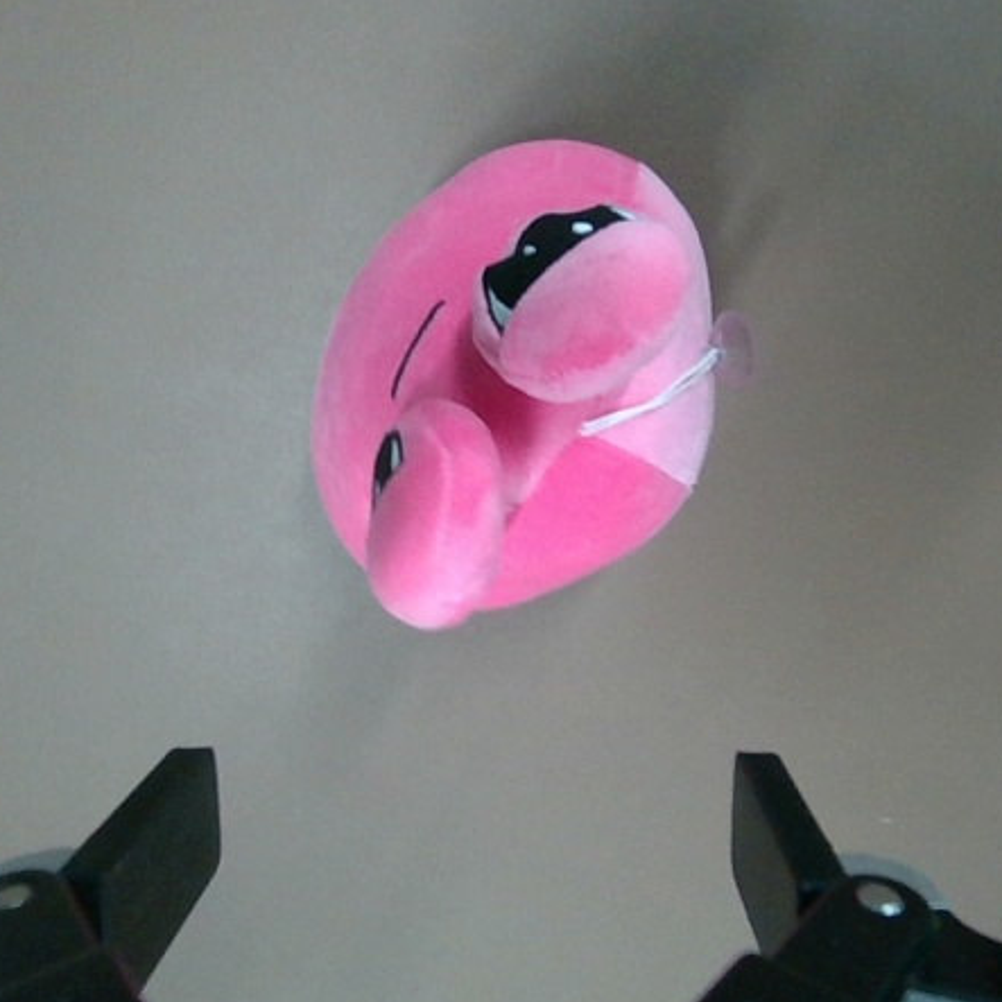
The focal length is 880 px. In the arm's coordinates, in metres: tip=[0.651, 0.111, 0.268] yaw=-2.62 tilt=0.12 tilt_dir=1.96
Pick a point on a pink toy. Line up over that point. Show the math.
Pink toy: pixel (516, 387)
Spot straight below the gripper: (521, 492)
Gap right in the picture ≈ 0.006 m
Gap up in the picture ≈ 0.070 m
Picture right, in the arm's axes = (cos(yaw), sin(yaw)) = (cos(-2.62), sin(-2.62)) = (-0.867, -0.498)
Picture up, in the arm's axes = (-sin(yaw), cos(yaw)) = (0.498, -0.867)
Move = gap right · picture right + gap up · picture up = 0.006 · (-0.867, -0.498) + 0.070 · (0.498, -0.867) = (0.030, -0.064) m
Target = tip + move = (0.651, 0.111) + (0.030, -0.064) = (0.681, 0.047) m
Length of the move = √(0.030² + (-0.064)²) = 0.071 m
Lined up already (within 0.02 m)? 0.071 ≥ 0.02, so no
